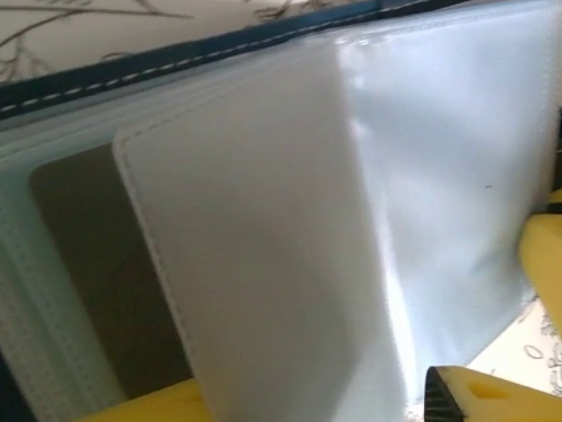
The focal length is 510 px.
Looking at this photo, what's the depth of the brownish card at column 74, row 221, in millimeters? 82
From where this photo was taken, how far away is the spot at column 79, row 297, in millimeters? 85
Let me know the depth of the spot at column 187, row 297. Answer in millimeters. 70
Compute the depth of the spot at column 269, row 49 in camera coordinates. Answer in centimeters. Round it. 10
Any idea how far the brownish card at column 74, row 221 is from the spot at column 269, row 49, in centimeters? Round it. 5
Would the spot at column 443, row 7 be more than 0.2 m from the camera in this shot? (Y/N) N
